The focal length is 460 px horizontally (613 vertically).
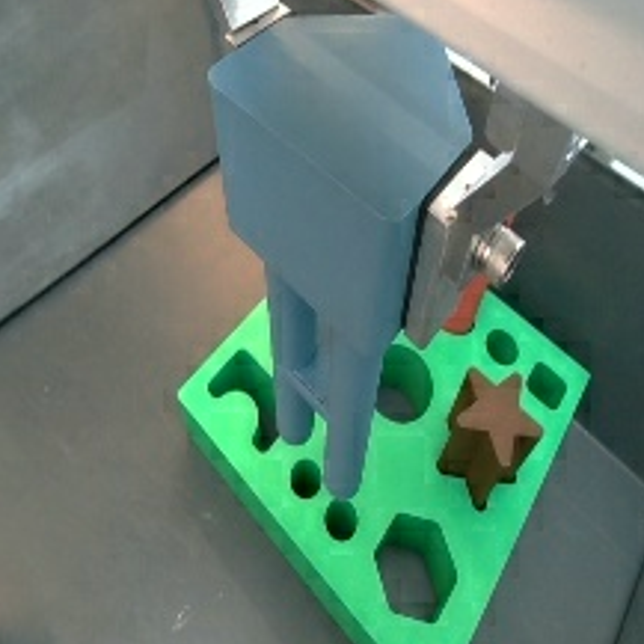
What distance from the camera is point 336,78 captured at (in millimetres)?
129

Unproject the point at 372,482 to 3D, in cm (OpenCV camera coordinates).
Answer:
(3.5, 8.3, 32.0)

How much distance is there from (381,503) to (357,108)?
23.5 centimetres

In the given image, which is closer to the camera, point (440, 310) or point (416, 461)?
point (440, 310)

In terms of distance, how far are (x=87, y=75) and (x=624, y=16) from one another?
1.663ft

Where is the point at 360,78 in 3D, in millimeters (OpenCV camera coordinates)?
(11, -51, 129)

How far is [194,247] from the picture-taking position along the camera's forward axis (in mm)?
471

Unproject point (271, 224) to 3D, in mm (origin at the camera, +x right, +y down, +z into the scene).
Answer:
(-16, -23, 143)

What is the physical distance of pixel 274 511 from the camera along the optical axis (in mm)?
307

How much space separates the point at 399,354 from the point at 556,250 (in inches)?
5.57

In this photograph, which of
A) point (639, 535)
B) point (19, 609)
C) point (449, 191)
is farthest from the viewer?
point (639, 535)

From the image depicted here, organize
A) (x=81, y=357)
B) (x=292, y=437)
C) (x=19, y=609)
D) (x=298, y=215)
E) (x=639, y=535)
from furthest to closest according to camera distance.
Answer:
1. (x=81, y=357)
2. (x=639, y=535)
3. (x=19, y=609)
4. (x=292, y=437)
5. (x=298, y=215)

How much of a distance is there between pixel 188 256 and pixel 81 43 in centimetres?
19.1

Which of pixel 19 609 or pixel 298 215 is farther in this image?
pixel 19 609

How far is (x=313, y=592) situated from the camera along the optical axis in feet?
1.091

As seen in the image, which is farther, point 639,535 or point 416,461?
point 639,535

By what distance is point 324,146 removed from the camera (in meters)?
0.118

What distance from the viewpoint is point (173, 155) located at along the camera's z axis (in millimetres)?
500

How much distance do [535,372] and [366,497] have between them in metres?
0.168

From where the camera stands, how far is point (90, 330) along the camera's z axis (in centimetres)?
42.0

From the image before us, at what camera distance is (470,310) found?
370mm

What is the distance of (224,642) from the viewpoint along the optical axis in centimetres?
31.5

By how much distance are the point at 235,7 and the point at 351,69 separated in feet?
0.125
